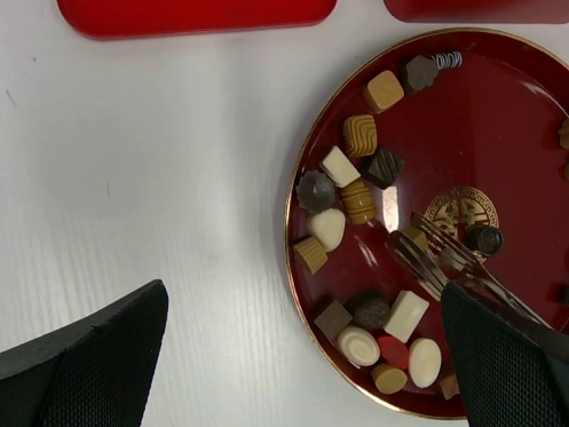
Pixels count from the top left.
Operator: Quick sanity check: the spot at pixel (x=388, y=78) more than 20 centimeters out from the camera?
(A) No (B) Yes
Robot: B
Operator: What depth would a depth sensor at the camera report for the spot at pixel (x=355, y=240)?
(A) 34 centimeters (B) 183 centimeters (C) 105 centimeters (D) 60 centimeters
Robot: A
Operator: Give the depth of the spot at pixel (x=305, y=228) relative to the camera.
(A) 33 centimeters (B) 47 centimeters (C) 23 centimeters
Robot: A
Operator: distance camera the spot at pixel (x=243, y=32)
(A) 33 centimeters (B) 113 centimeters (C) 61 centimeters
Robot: A
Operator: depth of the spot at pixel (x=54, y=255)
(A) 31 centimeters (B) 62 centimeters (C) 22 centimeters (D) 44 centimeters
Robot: A
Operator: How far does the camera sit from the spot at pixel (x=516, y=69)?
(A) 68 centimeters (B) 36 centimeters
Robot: B
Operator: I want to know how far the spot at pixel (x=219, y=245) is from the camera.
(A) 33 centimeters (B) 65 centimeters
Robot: A
